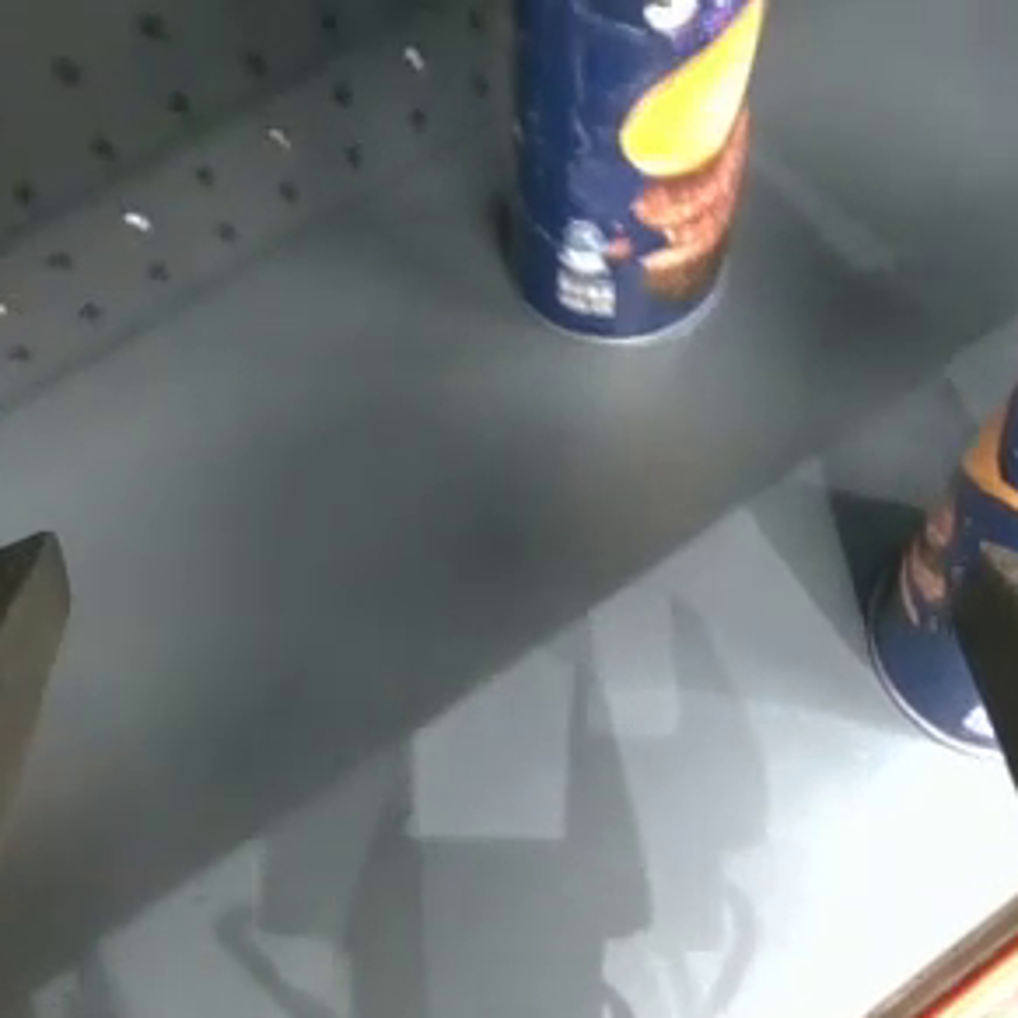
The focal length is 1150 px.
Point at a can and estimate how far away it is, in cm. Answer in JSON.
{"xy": [634, 68], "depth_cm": 25.5}
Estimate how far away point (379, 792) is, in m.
0.30
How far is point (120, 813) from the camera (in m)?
0.30
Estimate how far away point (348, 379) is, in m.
0.35
